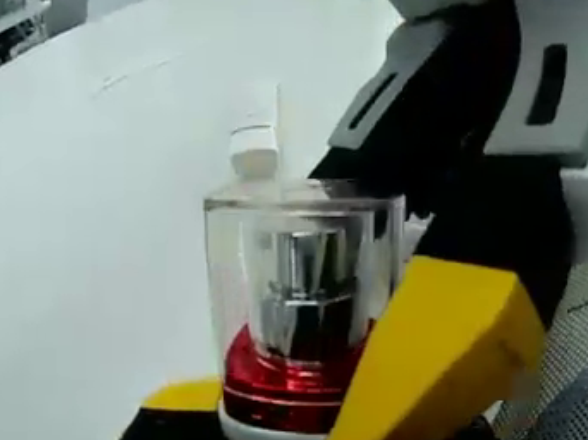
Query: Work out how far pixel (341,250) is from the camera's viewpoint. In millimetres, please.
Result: 68mm.
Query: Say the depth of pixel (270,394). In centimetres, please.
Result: 6.8cm.
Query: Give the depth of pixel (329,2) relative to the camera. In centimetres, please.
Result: 78.1cm.
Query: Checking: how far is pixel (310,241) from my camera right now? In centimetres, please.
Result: 6.7cm.
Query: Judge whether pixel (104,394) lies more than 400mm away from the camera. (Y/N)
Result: N.
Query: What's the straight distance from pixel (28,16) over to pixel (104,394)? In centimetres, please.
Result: 260.6cm.
